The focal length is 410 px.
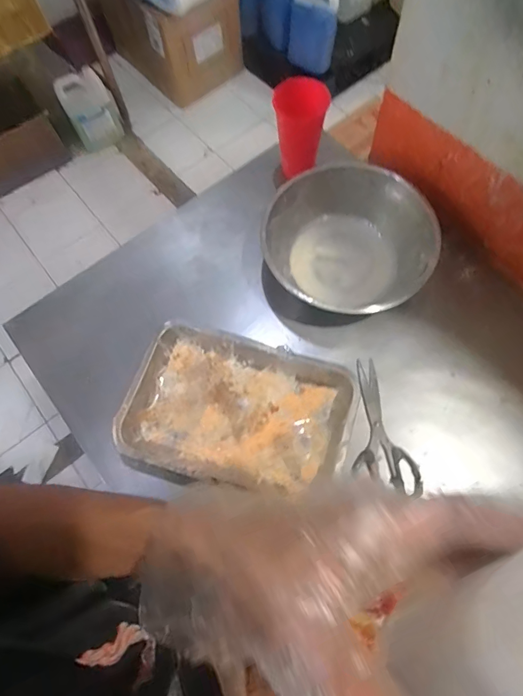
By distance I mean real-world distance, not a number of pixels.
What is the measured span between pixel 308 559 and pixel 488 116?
57.4 cm

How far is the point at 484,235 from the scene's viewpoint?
2.111 ft

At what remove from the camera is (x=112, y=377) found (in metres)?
0.732

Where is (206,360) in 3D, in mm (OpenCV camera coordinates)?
(-82, 19, 618)

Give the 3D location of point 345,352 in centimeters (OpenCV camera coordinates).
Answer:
(12.7, 0.7, 62.6)

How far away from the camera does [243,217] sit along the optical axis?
71.7cm

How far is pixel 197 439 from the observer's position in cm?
58.4

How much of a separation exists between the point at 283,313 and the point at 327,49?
1839 mm

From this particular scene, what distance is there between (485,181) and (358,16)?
204.5 cm

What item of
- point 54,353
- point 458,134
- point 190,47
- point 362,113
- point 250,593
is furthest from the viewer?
point 190,47

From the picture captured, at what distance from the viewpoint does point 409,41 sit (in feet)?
1.789

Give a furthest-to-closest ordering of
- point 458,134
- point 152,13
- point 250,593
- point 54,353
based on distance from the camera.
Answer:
point 152,13
point 54,353
point 458,134
point 250,593

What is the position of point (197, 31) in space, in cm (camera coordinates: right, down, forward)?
(-27.7, -136.3, 178.5)

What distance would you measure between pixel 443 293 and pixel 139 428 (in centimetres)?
51.9

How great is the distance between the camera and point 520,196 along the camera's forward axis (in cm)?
55.6

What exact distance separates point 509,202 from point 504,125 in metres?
0.105

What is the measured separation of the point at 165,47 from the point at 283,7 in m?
0.540

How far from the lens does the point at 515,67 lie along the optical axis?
460 mm

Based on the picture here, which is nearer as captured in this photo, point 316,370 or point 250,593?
point 250,593

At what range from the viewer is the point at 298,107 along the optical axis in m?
0.625

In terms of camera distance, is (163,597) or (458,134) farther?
(458,134)

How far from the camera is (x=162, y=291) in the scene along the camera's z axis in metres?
0.696

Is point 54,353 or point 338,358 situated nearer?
point 338,358
